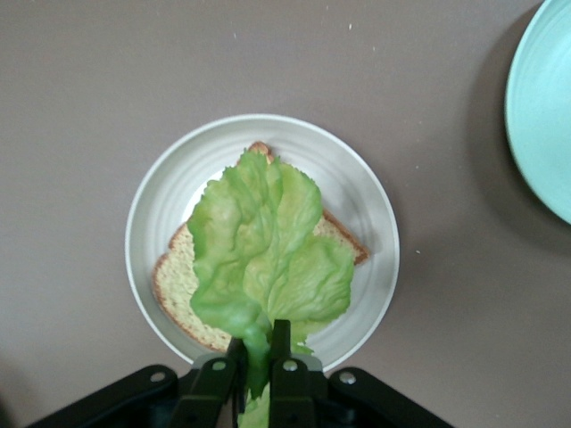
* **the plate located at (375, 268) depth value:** 255 mm
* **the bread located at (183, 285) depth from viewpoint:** 251 mm
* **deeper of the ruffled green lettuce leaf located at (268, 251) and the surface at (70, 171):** The surface at (70, 171)
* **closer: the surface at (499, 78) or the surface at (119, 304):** The surface at (499, 78)
